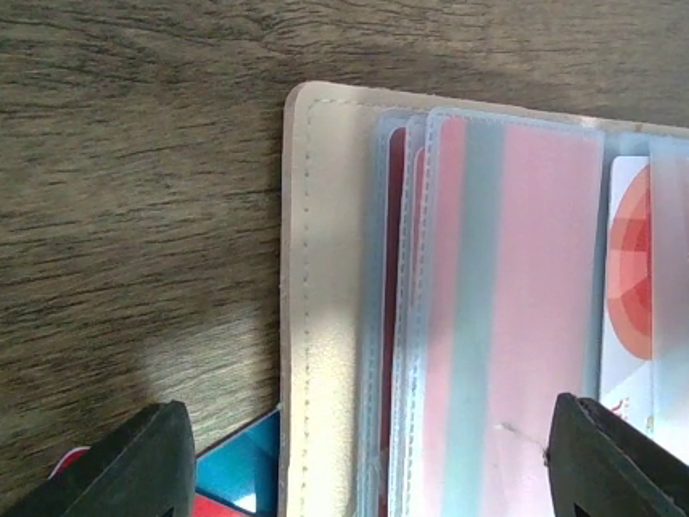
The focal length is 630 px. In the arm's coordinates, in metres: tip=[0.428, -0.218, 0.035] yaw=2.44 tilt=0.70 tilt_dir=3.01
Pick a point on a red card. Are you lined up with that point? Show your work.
Red card: at (523, 318)
Where the gripper would land if lowered straight down: (316, 404)
Gap right in the picture ≈ 0.045 m
Gap up in the picture ≈ 0.009 m
Picture right, in the arm's axes = (cos(yaw), sin(yaw)) = (cos(2.44), sin(2.44)) = (-0.764, 0.645)
Picture up, in the arm's axes = (-sin(yaw), cos(yaw)) = (-0.645, -0.764)
Move = gap right × picture right + gap up × picture up = 0.045 × (-0.764, 0.645) + 0.009 × (-0.645, -0.764) = (-0.040, 0.022) m
Goal = tip + move = (0.428, -0.218) + (-0.040, 0.022) = (0.388, -0.196) m
Distance to move = √((-0.040)² + 0.022²) = 0.046 m
Lined up (within 0.02 m)? 0.046 ≥ 0.02, so no
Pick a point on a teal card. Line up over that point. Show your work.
Teal card: at (242, 463)
Where the gripper would land if lowered straight down: (316, 404)
Gap right in the picture ≈ -0.011 m
Gap up in the picture ≈ -0.010 m
Picture right, in the arm's axes = (cos(yaw), sin(yaw)) = (cos(2.44), sin(2.44)) = (-0.764, 0.645)
Picture up, in the arm's axes = (-sin(yaw), cos(yaw)) = (-0.645, -0.764)
Move = gap right × picture right + gap up × picture up = -0.011 × (-0.764, 0.645) + (-0.010) × (-0.645, -0.764) = (0.015, 0.001) m
Goal = tip + move = (0.428, -0.218) + (0.015, 0.001) = (0.443, -0.217) m
Distance to move = √(0.015² + 0.001²) = 0.015 m
Lined up to begin with (within 0.02 m)? 0.015 < 0.02, so yes
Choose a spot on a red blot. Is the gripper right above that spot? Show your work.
Red blot: at (631, 284)
Where the gripper would land if lowered straight down: (316, 404)
Gap right in the picture ≈ 0.090 m
Gap up in the picture ≈ 0.010 m
Picture right, in the arm's axes = (cos(yaw), sin(yaw)) = (cos(2.44), sin(2.44)) = (-0.764, 0.645)
Picture up, in the arm's axes = (-sin(yaw), cos(yaw)) = (-0.645, -0.764)
Move = gap right × picture right + gap up × picture up = 0.090 × (-0.764, 0.645) + 0.010 × (-0.645, -0.764) = (-0.075, 0.050) m
Goal = tip + move = (0.428, -0.218) + (-0.075, 0.050) = (0.353, -0.168) m
Distance to move = √((-0.075)² + 0.050²) = 0.090 m
Lined up (within 0.02 m)? 0.090 ≥ 0.02, so no
